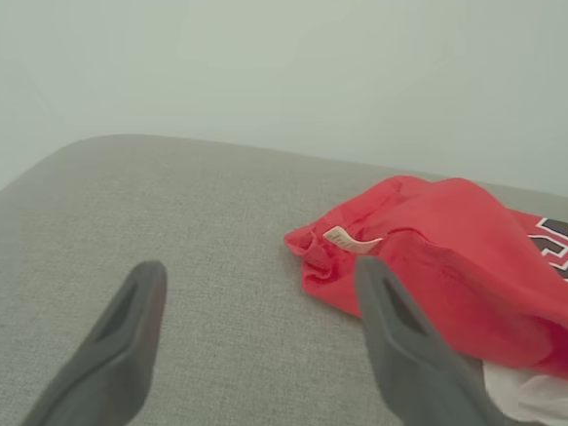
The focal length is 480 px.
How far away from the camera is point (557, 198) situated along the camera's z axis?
1.648 feet

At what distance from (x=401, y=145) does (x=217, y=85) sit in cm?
27.9

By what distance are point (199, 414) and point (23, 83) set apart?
0.693 meters

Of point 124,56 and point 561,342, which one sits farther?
point 124,56

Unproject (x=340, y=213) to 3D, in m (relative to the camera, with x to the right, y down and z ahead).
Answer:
(0.038, 0.000, 0.326)

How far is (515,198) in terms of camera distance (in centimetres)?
48.0

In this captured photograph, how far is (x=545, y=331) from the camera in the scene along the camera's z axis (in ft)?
0.757

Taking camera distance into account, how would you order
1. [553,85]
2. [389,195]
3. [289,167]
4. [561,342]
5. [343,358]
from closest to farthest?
[561,342]
[343,358]
[389,195]
[289,167]
[553,85]

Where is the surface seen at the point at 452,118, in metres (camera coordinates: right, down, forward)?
(0.233, -0.130, 0.676)

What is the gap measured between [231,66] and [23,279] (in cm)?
46.6

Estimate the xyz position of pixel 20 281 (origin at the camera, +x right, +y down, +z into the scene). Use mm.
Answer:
(-166, 43, 294)

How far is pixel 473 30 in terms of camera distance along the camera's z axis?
62.0 cm

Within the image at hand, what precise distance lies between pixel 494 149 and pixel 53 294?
612mm

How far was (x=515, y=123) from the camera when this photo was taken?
667mm

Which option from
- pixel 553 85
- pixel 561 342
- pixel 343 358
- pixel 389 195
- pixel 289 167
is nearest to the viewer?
pixel 561 342

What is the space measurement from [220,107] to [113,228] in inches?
15.73

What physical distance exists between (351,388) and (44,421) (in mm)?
204

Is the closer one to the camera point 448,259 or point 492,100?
point 448,259

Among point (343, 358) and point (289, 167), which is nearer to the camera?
point (343, 358)

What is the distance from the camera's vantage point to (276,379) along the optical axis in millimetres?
246

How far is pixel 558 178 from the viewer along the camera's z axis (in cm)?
69.5

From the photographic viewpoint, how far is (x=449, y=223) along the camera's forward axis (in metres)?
0.305

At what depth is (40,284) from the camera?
29.4 centimetres
